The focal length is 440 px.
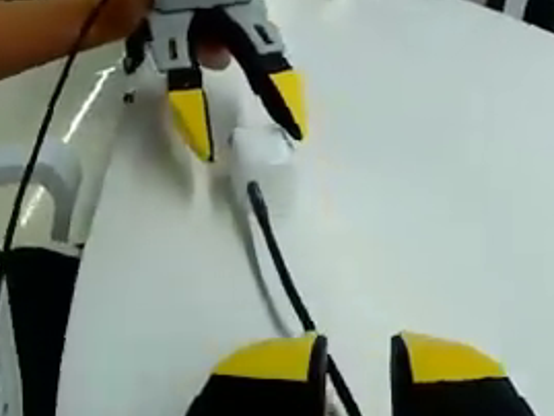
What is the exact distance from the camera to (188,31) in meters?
0.296

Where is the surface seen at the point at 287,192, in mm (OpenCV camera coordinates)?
(6, -9, 262)

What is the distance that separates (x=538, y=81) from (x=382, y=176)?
48.7 centimetres

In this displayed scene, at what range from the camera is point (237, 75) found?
466 millimetres

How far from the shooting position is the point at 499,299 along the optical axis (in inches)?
7.95

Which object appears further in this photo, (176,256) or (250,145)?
(250,145)

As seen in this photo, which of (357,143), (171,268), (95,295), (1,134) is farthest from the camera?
(1,134)

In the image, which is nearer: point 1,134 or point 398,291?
point 398,291

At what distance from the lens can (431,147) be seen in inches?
13.65

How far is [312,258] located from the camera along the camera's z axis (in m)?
0.228

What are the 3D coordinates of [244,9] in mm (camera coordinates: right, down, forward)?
(-30, -151, 312)

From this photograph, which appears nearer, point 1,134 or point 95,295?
point 95,295

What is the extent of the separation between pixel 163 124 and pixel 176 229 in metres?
0.140

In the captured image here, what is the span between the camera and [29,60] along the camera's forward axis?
35.5cm

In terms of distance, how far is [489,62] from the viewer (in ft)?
2.124

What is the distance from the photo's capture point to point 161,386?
158mm

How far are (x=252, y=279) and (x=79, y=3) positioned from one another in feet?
1.034

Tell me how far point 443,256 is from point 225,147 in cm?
17.7

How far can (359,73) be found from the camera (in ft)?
1.674

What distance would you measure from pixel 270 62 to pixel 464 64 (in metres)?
0.454

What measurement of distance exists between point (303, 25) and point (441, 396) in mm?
739

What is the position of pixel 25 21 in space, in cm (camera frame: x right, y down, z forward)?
(-24.6, -16.1, 33.5)

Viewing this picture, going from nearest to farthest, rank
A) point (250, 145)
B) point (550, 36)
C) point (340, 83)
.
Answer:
point (250, 145) < point (340, 83) < point (550, 36)
